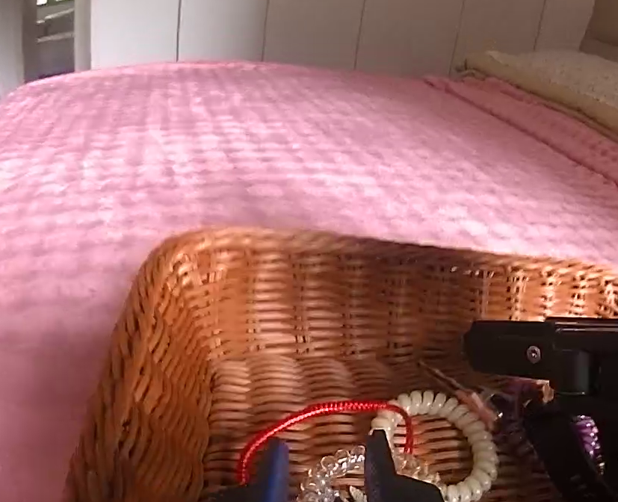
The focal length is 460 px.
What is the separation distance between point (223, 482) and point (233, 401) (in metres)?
0.043

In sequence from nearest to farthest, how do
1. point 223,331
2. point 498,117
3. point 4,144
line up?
point 223,331
point 4,144
point 498,117

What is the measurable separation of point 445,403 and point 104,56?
1901 millimetres

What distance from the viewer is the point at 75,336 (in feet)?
0.745

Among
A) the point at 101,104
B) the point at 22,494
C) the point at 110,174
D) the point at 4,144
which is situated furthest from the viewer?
the point at 101,104

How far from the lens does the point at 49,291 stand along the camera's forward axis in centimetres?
25.8

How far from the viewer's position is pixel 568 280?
0.237 metres

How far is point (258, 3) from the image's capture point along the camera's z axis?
169.3cm

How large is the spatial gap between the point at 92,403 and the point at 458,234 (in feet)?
1.083

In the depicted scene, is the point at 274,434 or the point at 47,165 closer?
the point at 274,434

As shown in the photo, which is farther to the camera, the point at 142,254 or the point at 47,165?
the point at 47,165

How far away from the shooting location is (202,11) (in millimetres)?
1650

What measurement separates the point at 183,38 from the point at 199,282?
1.784m

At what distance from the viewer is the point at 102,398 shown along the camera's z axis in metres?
0.126

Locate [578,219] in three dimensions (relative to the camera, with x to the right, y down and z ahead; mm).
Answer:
(318, -49, 483)

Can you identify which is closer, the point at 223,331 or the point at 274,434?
the point at 274,434

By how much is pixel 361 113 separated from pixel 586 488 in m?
0.679

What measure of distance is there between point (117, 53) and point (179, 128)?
4.591 ft

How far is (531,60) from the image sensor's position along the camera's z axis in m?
1.223

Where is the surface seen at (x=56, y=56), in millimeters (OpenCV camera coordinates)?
(-2346, -1939, 3600)

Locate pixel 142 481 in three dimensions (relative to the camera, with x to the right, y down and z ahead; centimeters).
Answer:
(-5.1, 6.7, 11.8)

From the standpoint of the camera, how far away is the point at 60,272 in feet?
0.907

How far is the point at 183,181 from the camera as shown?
414 millimetres
